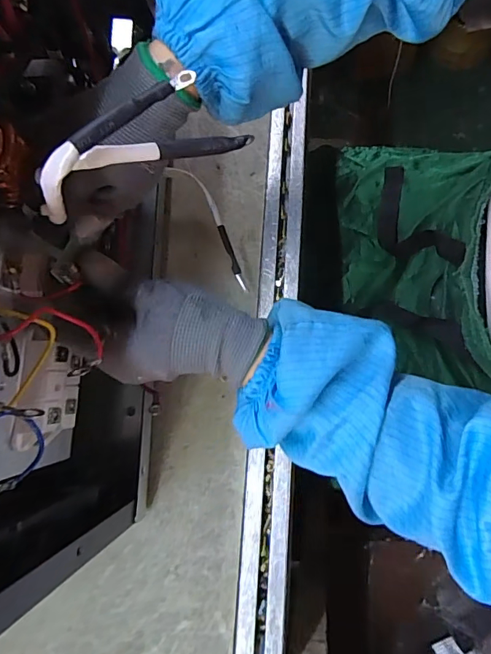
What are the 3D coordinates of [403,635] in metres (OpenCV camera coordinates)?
(0.251, 0.458, 0.720)

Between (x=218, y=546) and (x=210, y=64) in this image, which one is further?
(x=218, y=546)

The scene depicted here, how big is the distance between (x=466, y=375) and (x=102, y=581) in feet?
1.234

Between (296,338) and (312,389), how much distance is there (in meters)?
0.034

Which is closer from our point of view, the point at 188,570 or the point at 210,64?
the point at 210,64

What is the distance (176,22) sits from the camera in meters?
0.247

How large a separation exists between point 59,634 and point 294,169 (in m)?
0.479

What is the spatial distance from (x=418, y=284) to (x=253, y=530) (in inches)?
11.63

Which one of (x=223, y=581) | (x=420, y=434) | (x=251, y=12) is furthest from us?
(x=223, y=581)

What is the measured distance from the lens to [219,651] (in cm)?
42.7

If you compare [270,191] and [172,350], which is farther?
[270,191]

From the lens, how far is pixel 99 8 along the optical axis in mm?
435

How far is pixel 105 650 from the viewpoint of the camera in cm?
44.2

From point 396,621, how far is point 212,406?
53.9cm

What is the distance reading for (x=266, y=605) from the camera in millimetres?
427

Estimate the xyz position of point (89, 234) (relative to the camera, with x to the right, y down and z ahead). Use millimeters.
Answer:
(-104, -69, 316)

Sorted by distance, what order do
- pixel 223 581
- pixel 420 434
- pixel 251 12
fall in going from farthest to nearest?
pixel 223 581 → pixel 420 434 → pixel 251 12

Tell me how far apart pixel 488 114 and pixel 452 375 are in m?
1.163

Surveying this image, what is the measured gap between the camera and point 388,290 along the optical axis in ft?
1.726

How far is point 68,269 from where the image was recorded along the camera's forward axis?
1.002ft

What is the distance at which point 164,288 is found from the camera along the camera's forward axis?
30.9 cm

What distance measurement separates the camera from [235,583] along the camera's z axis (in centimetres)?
43.1

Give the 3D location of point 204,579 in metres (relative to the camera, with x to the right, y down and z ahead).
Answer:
(-0.028, 0.213, 0.433)
